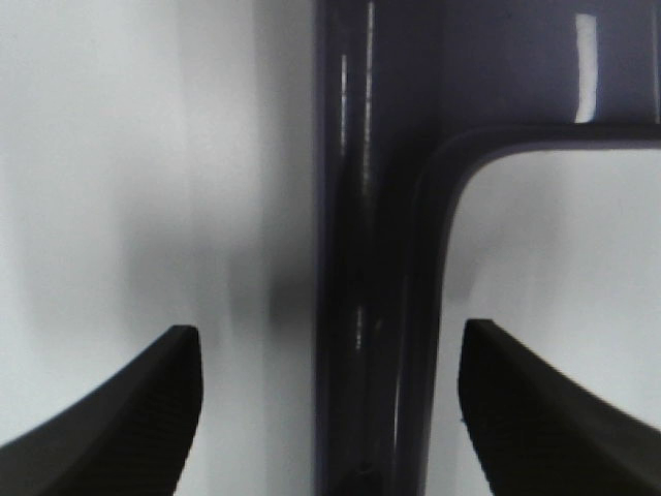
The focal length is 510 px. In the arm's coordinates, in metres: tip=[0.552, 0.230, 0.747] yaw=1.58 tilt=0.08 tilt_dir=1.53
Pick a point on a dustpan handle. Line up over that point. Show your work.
Dustpan handle: pixel (362, 259)
Where the gripper would land: (322, 321)
Offset right in the picture ≈ 0.010 m
Offset up in the picture ≈ 0.016 m
Picture right, in the arm's axes = (cos(yaw), sin(yaw)) = (cos(1.58), sin(1.58)) = (-0.009, 1.000)
Picture up, in the arm's axes = (-sin(yaw), cos(yaw)) = (-1.000, -0.009)
Move = offset right × picture right + offset up × picture up = 0.010 × (-0.009, 1.000) + 0.016 × (-1.000, -0.009) = (-0.016, 0.010) m
Goal = tip + move = (0.552, 0.230) + (-0.016, 0.010) = (0.536, 0.240) m
Distance to move = √((-0.016)² + 0.010²) = 0.019 m
Lined up before the move (within 0.02 m)? 0.019 < 0.02, so yes
